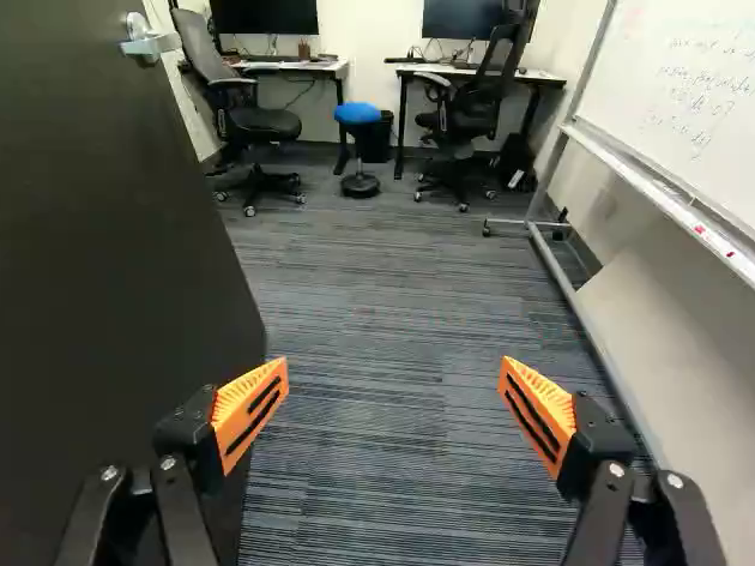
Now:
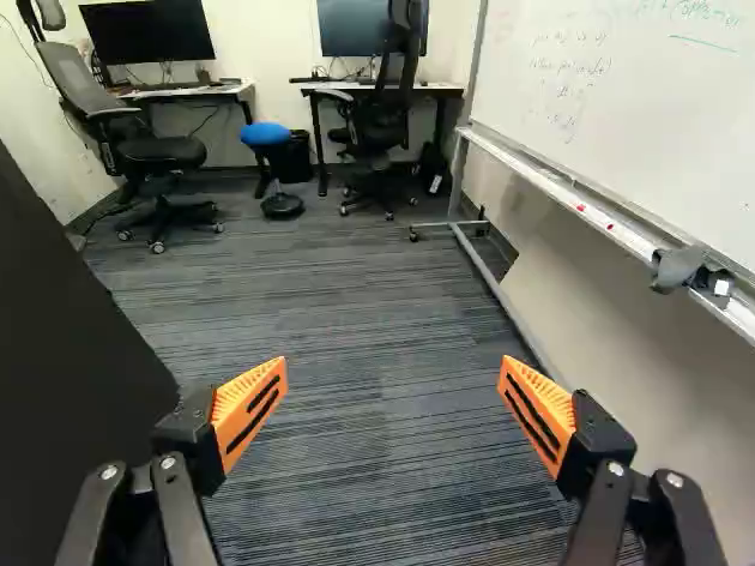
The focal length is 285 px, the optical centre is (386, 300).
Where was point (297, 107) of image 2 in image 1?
[388, 87]
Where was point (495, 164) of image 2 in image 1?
[595, 168]
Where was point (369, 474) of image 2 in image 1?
[428, 449]
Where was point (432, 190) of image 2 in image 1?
[510, 184]
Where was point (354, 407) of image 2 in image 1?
[416, 385]
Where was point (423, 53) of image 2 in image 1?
[529, 40]
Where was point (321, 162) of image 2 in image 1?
[400, 144]
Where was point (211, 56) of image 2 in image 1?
[314, 31]
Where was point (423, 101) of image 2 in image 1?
[518, 90]
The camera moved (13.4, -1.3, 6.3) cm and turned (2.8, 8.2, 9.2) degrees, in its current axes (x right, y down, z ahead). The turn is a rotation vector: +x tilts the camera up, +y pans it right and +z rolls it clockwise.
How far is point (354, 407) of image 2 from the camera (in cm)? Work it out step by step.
Same point in image 1: (416, 385)
Lens distortion: small
Corrected for the turn = (416, 385) rotated by (-2.8, -8.2, -9.2) degrees = (390, 397)
Shift in x = 390 - 354 = 36 px
Pixels from centre = 390 - 386 = 4 px
Depth = (focal length * move right - pixels from centre * move ahead) / shift = (285 * 13.4 - 4 * 6.3) / 36 = (3819 - 25.2) / 36 = 3793.8 / 36 = 105.4 cm
